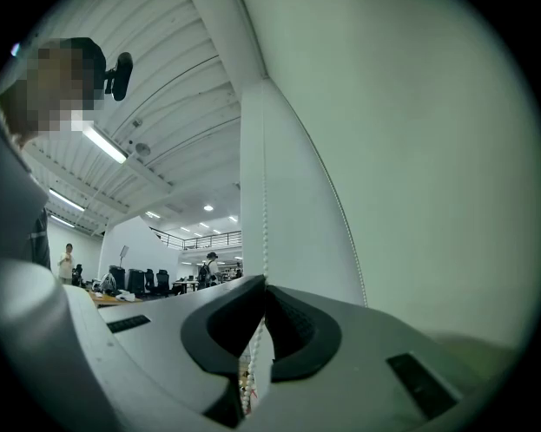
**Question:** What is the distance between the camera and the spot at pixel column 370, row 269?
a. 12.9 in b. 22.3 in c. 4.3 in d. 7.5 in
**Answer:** d. 7.5 in

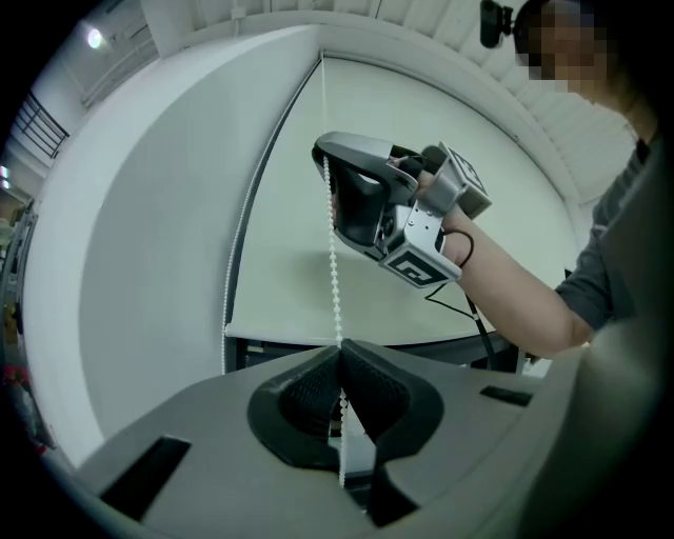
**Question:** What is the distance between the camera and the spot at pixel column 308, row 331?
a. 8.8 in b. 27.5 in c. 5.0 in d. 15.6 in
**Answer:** a. 8.8 in

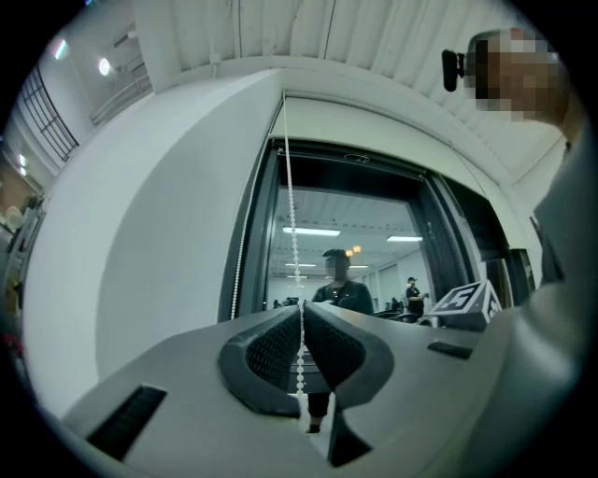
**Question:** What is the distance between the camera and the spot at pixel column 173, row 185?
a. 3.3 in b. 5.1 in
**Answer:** b. 5.1 in

